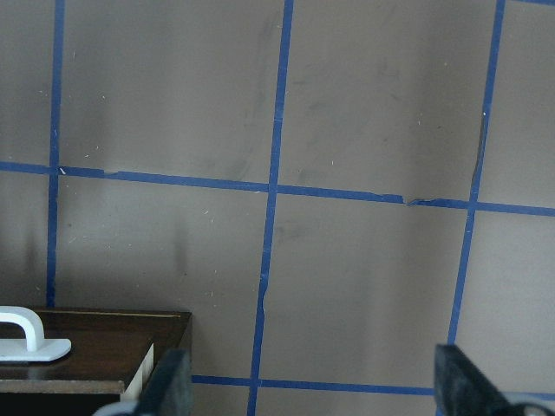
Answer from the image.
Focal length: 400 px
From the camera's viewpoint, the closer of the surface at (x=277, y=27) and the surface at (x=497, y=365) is the surface at (x=277, y=27).
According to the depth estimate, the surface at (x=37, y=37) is 427mm from the camera.
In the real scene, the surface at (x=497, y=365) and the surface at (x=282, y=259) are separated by 306mm, point to point.
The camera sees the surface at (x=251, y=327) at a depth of 482mm.
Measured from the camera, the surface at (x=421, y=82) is 454mm away.
